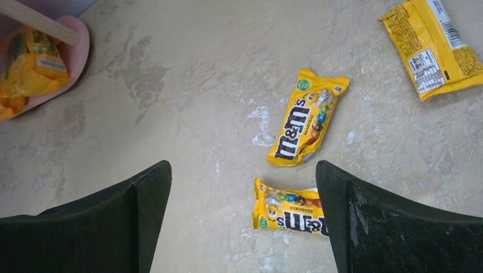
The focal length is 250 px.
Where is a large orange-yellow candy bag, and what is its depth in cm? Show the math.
Pixel: (34, 76)
Endpoints: (34, 29), (34, 95)
Size in pixels = 95 - 29 = 66 px
Physical size ≈ 12.5 cm
Depth = focal length * physical size / size in pixels = 250 * 12.5 / 66 = 47.3 cm
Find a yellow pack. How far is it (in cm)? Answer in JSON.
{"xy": [443, 65], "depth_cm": 24.8}
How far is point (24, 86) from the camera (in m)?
0.469
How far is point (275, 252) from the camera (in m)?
0.316
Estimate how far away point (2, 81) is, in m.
0.488
